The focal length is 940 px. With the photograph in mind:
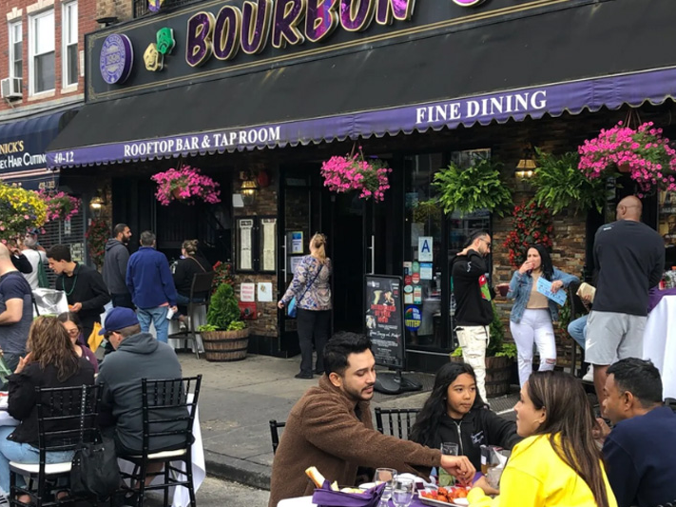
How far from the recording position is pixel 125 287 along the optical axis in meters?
12.9

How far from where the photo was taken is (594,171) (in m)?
8.48

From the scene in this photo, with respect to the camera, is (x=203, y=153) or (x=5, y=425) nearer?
(x=5, y=425)

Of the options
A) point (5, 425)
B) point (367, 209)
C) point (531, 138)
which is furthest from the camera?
point (367, 209)

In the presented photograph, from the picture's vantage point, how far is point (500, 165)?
10.3 meters

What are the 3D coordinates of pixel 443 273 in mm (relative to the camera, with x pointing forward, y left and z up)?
(11175, -1249, -236)

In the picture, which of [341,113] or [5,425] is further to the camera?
[341,113]

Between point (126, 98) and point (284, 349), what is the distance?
16.4 ft

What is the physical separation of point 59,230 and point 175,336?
522 cm

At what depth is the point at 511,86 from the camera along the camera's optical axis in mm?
9027

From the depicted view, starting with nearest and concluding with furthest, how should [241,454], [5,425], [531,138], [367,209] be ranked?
[5,425], [241,454], [531,138], [367,209]

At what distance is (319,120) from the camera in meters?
10.8

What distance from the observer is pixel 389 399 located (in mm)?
9935

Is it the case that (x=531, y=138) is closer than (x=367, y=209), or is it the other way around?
(x=531, y=138)

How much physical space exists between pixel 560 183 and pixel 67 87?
1174 centimetres

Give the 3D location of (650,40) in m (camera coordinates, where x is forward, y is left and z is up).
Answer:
(8.28, -2.75, 1.87)

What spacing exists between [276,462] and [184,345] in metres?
9.68

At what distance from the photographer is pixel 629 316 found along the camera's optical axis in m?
8.01

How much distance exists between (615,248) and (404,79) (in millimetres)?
3459

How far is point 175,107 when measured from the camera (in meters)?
13.6

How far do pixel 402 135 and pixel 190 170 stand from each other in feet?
11.8

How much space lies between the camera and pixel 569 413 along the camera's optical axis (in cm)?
348

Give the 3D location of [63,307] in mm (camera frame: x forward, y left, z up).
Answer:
(10183, 2954, -582)
